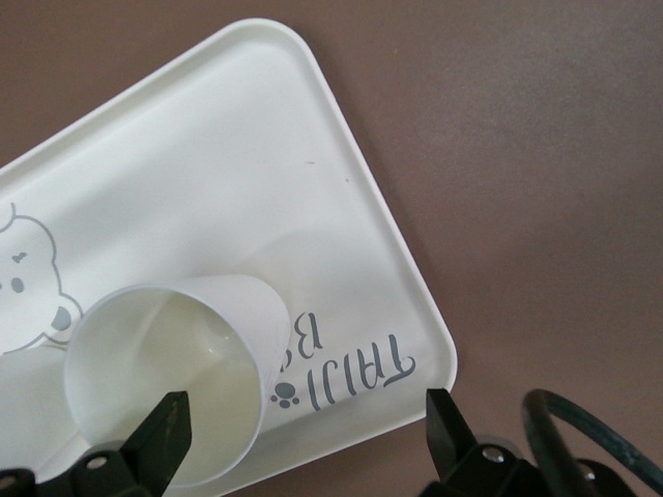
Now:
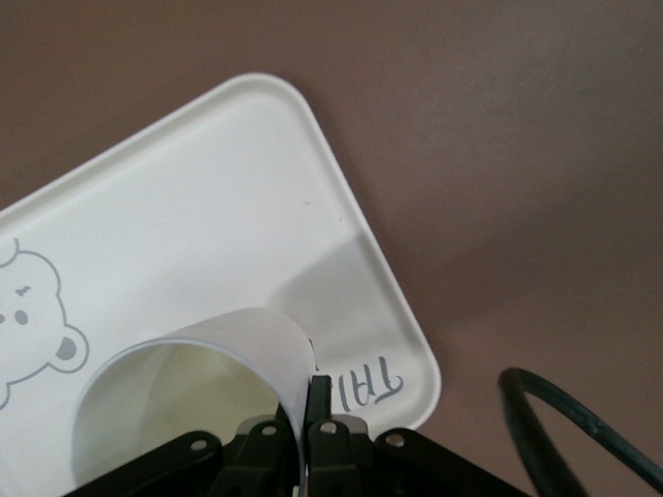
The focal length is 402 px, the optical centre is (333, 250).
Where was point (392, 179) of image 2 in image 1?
[404, 136]
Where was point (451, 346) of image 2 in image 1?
[470, 324]
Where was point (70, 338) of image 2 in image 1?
[65, 307]
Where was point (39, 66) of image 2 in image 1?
[36, 22]
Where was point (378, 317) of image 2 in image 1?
[388, 290]
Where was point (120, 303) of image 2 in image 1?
[115, 272]
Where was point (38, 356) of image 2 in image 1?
[34, 326]
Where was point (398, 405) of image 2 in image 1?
[409, 389]
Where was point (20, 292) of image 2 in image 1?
[16, 259]
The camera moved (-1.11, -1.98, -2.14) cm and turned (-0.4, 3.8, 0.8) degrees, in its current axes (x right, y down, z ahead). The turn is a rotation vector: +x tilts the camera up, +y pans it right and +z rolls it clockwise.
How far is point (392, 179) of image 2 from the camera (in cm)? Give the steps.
Same point in image 1: (404, 136)
Lens distortion: small
Corrected for the turn = (404, 136) rotated by (0.4, -3.8, -0.8) degrees = (375, 133)
Shift in y = 133 − 179 = -46 px
Pixels from centre = 133 − 250 = -117 px
Depth = (focal length × move down − pixels from centre × move ahead) / shift = (402 × (-1.98) − (-117) × (-2.14)) / (-46) = (-795.96 − 250.38) / (-46) = -1046.34 / (-46) = 22.7 cm
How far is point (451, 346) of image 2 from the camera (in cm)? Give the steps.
Same point in image 1: (470, 324)
Lens distortion: small
Corrected for the turn = (470, 324) rotated by (0.4, -3.8, -0.8) degrees = (442, 318)
Shift in y = 318 − 346 = -28 px
Pixels from centre = 318 − 250 = 68 px
Depth = (focal length × move down − pixels from centre × move ahead) / shift = (402 × (-1.98) − 68 × (-2.14)) / (-28) = (-795.96 − (-145.52)) / (-28) = -650.44 / (-28) = 23.2 cm
